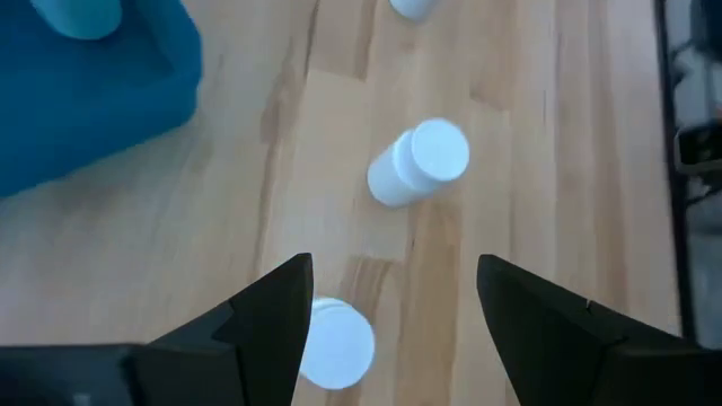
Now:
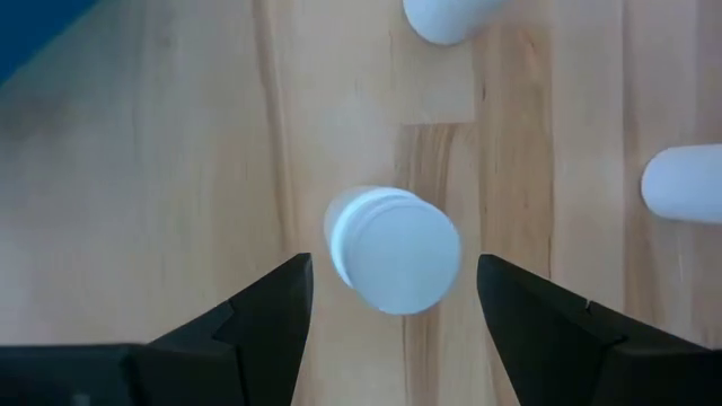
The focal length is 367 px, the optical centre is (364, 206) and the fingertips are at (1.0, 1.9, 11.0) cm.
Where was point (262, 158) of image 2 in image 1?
[245, 259]
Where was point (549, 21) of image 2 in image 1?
[462, 203]
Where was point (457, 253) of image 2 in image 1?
[371, 350]
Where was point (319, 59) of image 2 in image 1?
[304, 200]
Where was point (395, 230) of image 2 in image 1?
[333, 326]
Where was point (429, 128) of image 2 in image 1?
[370, 260]
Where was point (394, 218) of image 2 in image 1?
[334, 318]
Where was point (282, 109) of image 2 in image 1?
[269, 228]
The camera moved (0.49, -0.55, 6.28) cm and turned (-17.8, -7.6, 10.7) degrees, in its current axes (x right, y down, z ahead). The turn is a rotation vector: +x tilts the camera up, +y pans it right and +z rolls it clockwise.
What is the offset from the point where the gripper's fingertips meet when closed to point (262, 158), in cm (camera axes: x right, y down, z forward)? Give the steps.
Same point in image 1: (245, 259)
Lens distortion: small
Corrected for the turn = (245, 259) rotated by (17.8, 7.6, -10.7) degrees = (298, 161)
Parallax in x = 298 - 262 = 36 px
Pixels from centre = 298 - 364 = -66 px
Depth = (focal length · move right - pixels from centre · move ahead) / parallax = (367 · 0.49 - (-66) · 6.28) / 36 = (179.83 - (-414.48)) / 36 = 594.31 / 36 = 16.5 cm
Right of the camera = (x - centre x) · depth / focal length = (262 - 364) · 16.5 / 367 = -4.6 cm
Down from the camera = (y - centre y) · depth / focal length = (158 - 206) · 16.5 / 367 = -2.2 cm
Offset = (right, down, depth) - fingertips = (-4.6, -2.2, 16.5) - (1.0, 1.9, 11.0) = (-5.6, -4.1, 5.5) cm
Between the fingers? no
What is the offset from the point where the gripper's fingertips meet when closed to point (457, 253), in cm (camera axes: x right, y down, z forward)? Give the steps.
Same point in image 1: (371, 350)
Lens distortion: small
Corrected for the turn = (371, 350) rotated by (17.8, 7.6, -10.7) degrees = (433, 223)
Parallax in y = 223 - 253 = -30 px
Pixels from centre = 223 - 206 = 17 px
Depth = (focal length · move down - pixels from centre · move ahead) / parallax = (367 · (-0.55) - 17 · 6.28) / (-30) = (-201.85 - 106.76) / (-30) = -308.61 / (-30) = 10.3 cm
Right of the camera = (x - centre x) · depth / focal length = (457 - 364) · 10.3 / 367 = 2.6 cm
Down from the camera = (y - centre y) · depth / focal length = (253 - 206) · 10.3 / 367 = 1.3 cm
Offset = (right, down, depth) - fingertips = (2.6, 1.3, 10.3) - (1.0, 1.9, 11.0) = (1.6, -0.6, -0.7) cm
Between the fingers? yes
